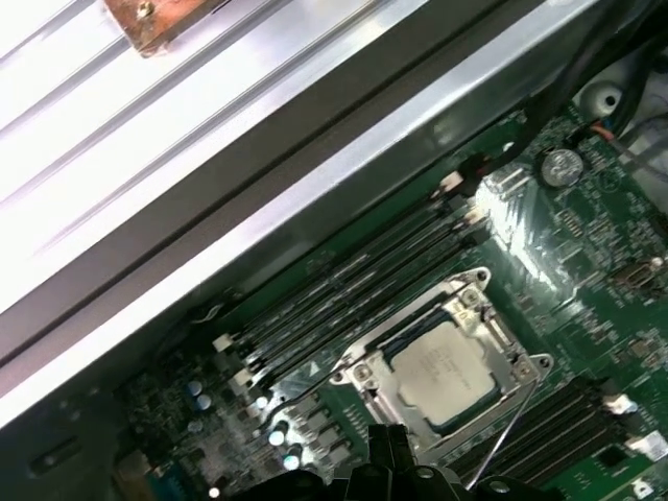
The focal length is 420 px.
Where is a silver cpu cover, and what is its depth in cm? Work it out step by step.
Position in the image: (442, 370)
Edge pixels: (375, 417), (503, 325)
Size in pixels = √((503 − 375)² + (417 − 325)²) = 158 px
Actual size ≈ 8.2 cm
Distance = focal length × actual size / size in pixels = 420 × 8.2 / 158 = 21.8 cm
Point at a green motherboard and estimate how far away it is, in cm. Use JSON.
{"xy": [574, 255], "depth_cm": 21.8}
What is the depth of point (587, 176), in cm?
22.0
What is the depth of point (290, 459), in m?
0.23
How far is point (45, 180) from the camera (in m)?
0.26
